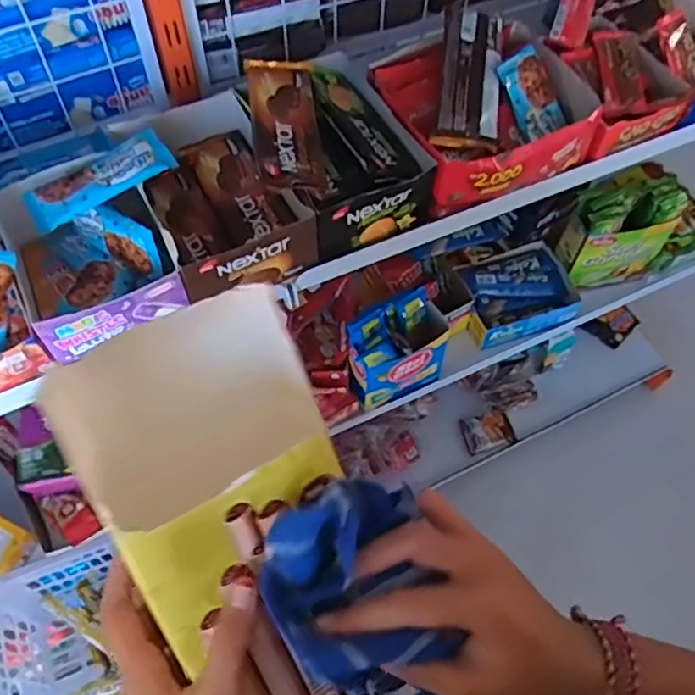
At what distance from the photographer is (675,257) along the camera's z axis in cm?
105.2

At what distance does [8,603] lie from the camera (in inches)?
29.98

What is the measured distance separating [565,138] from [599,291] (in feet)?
1.693

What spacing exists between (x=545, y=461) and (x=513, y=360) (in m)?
0.997

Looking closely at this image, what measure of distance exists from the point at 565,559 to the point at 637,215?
65.70 inches

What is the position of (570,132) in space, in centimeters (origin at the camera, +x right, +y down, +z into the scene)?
(21.3, -20.5, 60.4)

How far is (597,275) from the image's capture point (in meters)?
1.025

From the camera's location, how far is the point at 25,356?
50.8cm

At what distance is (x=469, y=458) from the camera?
1316mm

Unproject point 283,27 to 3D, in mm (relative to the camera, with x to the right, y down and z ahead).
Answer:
(-72, -362, 714)

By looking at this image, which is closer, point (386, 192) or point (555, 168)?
point (386, 192)

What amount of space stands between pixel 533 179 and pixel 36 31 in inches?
19.93

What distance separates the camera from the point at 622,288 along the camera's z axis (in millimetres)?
1077

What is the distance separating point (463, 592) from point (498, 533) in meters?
2.177

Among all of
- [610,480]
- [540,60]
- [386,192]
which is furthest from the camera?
[610,480]

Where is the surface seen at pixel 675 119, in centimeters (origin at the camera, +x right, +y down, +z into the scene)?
(35.5, -24.6, 68.3)

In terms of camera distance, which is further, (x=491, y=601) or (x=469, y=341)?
(x=469, y=341)

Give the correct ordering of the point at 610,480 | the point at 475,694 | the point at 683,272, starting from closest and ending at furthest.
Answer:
the point at 475,694
the point at 683,272
the point at 610,480

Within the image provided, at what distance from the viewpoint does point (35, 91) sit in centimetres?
64.8

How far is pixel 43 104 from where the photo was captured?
0.662m

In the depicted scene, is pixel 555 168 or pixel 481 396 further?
pixel 481 396

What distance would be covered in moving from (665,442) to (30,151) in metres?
1.965

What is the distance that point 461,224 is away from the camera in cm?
100.7
